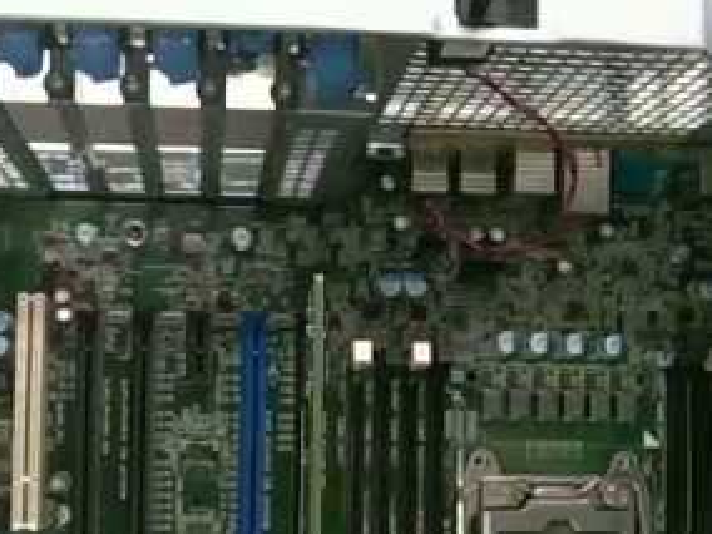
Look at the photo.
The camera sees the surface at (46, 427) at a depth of 35.3 cm.
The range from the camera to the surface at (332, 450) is 37.0 cm.
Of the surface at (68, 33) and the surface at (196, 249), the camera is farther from the surface at (196, 249).
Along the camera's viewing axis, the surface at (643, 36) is 24.8 cm out.
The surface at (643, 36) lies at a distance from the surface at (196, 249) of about 18.6 cm.
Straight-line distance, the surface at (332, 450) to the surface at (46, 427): 10.7 cm.
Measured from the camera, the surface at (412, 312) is 38.2 cm away.
